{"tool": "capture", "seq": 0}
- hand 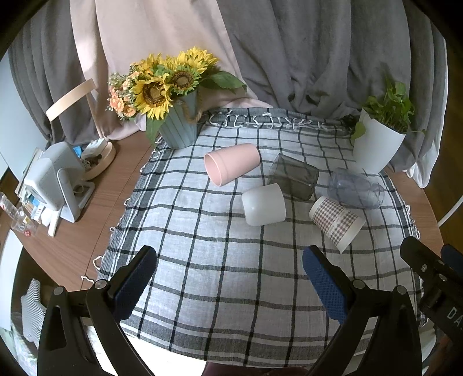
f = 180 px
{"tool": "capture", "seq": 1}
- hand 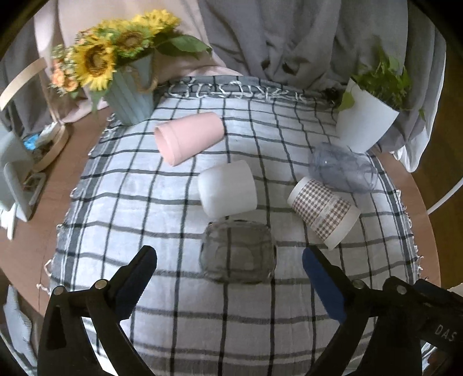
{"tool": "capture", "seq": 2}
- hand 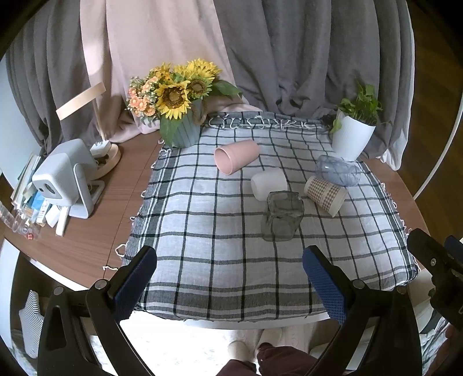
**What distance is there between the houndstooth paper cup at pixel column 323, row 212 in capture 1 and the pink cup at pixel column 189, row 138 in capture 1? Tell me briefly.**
About 21.8cm.

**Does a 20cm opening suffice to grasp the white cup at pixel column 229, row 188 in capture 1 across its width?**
yes

